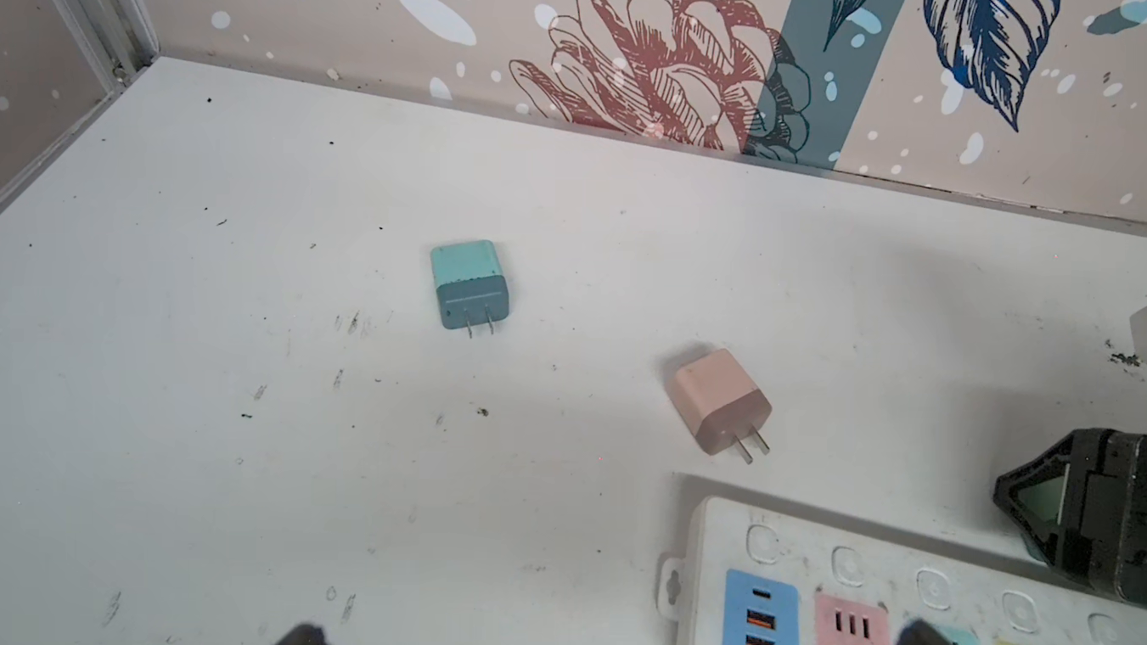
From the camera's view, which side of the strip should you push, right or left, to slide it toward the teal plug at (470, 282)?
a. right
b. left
a. right
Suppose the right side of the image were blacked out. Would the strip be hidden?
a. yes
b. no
a. yes
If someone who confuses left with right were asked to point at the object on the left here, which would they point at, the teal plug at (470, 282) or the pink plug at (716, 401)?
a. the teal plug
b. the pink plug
b. the pink plug
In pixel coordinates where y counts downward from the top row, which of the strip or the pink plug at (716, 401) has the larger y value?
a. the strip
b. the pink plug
a. the strip
